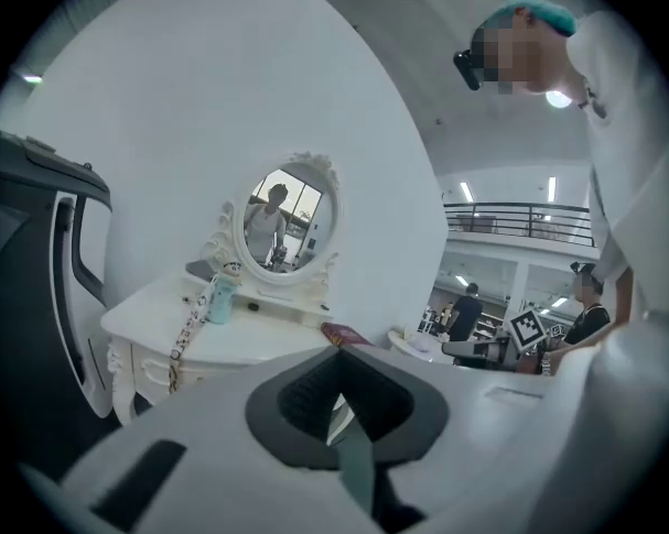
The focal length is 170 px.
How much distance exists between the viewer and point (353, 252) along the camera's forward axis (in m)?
0.998

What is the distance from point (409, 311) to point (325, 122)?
1620 mm

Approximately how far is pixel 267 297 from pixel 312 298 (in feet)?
0.849

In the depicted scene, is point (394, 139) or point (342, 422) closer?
point (342, 422)

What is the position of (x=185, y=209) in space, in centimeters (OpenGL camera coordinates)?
(-59.7, 23.3, -51.8)

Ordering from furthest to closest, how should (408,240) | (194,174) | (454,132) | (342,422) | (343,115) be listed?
(454,132) > (408,240) > (343,115) > (342,422) > (194,174)

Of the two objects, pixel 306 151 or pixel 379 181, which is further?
pixel 379 181

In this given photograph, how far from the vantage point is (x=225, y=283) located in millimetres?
463

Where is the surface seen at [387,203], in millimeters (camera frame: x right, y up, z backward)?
(367, 444, -1091)

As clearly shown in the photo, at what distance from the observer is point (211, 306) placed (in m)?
0.446

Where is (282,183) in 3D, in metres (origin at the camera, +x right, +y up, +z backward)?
(-0.251, 0.409, -0.744)

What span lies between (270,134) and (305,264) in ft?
2.206

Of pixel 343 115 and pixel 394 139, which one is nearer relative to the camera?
pixel 343 115

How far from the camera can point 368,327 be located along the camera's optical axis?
119.9 cm

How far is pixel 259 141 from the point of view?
2.008 ft

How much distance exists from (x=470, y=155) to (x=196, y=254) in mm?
5777

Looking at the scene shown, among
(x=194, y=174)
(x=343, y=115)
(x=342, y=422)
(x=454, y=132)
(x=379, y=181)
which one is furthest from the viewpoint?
(x=454, y=132)

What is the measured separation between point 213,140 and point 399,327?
182.1cm

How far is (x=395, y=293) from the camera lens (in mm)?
1307

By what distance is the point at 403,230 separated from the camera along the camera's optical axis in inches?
48.73

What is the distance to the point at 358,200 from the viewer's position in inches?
37.65

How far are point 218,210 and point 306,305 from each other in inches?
23.93

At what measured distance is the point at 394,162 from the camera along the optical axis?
1.071 meters
